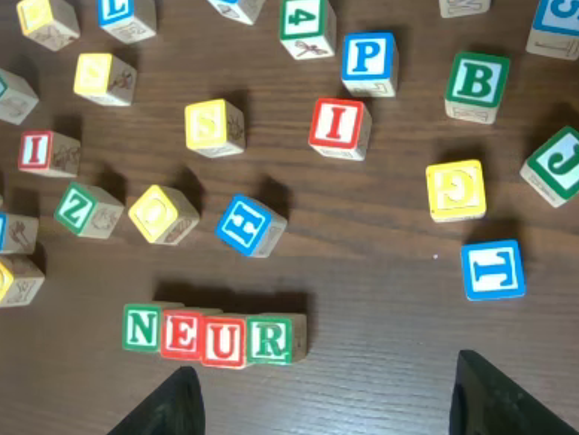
I'd like the distance from the camera to the spot at <249, 204>. A rough figure will do. 308 mm.
How far off is the spot at <304, 341> from whoever took this picture? A rough figure will do. 311 mm.
the depth at the spot at <58, 300>? A rough figure will do. 390 mm.
